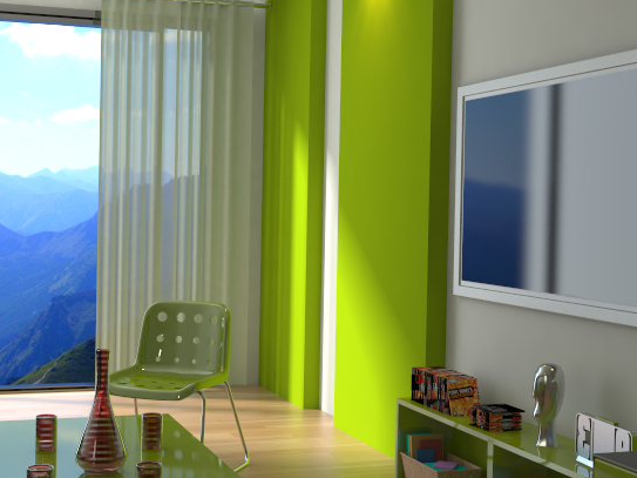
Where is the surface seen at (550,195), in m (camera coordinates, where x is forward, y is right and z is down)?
(4.03, 0.88, -0.17)

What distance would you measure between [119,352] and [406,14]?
2.99 m

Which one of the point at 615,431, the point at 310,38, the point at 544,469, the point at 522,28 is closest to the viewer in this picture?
the point at 615,431

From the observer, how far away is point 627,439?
10.9ft

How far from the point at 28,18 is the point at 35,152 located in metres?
6.18

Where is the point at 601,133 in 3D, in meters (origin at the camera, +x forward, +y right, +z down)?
(3.74, 1.00, -0.37)

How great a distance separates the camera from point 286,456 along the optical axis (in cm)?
513

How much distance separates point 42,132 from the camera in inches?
494

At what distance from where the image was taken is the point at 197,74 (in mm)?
6821

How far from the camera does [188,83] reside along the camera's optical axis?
6.77 m

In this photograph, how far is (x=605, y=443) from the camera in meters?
3.45

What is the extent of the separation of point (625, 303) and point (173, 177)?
379 cm

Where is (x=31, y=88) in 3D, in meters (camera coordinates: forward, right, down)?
(12.49, -3.50, -1.83)

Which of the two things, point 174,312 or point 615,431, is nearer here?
point 615,431

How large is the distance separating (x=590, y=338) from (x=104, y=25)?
13.2ft

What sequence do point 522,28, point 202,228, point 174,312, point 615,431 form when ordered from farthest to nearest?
point 202,228 > point 174,312 > point 522,28 > point 615,431

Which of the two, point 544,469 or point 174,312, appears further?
point 174,312

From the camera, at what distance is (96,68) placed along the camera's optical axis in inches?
497

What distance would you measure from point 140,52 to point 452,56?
8.45ft

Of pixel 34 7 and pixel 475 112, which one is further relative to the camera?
pixel 34 7

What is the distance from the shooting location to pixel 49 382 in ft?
41.5

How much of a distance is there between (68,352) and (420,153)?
28.7 feet

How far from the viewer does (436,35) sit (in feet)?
15.7
